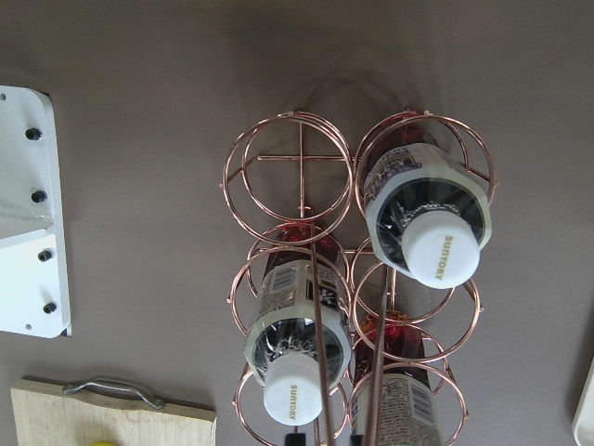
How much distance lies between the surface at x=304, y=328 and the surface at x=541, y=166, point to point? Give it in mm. 256 mm
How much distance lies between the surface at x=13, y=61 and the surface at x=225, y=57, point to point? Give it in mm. 194 mm
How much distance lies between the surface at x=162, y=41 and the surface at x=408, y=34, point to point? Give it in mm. 206 mm
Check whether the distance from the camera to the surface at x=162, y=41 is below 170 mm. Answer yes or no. no
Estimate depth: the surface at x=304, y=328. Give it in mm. 281 mm
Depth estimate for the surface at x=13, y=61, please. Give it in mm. 386 mm
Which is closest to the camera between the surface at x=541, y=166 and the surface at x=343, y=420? the surface at x=541, y=166
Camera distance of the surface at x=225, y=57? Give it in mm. 368 mm
